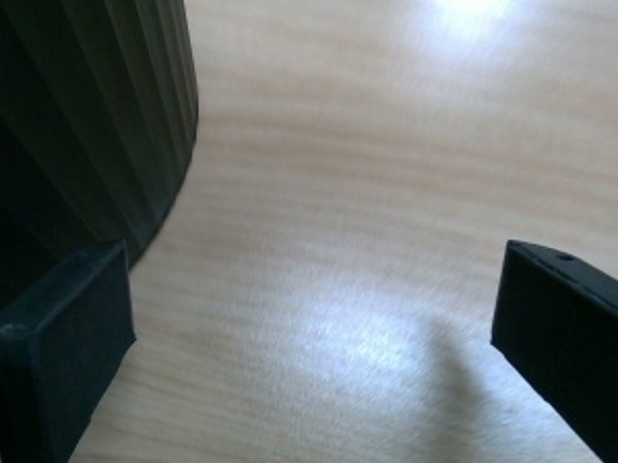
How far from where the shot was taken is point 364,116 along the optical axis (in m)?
0.19

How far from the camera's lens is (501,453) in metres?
0.14

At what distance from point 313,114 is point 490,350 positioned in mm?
113

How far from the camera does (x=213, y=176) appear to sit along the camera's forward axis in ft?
0.59

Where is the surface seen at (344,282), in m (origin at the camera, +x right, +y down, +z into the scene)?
(0.012, 0.018, 0.163)

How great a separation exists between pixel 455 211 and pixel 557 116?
0.06 metres

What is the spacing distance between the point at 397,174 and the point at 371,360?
0.07 m

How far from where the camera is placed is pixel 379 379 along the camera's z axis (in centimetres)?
14.9

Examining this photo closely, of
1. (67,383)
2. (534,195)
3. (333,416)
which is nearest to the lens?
(67,383)

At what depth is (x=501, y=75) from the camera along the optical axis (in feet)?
0.65

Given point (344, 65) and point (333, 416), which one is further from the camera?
point (344, 65)

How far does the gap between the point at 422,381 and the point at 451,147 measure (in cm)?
9.3

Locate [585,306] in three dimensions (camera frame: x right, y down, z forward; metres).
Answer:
(0.045, 0.012, 0.078)

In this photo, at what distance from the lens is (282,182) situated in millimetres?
179

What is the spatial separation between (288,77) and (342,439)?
0.15m

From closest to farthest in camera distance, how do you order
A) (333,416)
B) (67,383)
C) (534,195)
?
(67,383)
(333,416)
(534,195)

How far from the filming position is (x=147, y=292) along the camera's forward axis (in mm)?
158

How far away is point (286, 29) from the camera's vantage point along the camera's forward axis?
20.3 centimetres

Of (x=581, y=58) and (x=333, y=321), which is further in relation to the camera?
(x=581, y=58)

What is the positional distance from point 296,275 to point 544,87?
0.13 meters

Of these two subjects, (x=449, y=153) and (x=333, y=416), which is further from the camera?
(x=449, y=153)

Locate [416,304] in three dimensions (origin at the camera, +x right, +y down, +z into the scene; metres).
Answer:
(0.037, 0.026, 0.160)

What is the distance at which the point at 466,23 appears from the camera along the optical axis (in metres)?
0.21
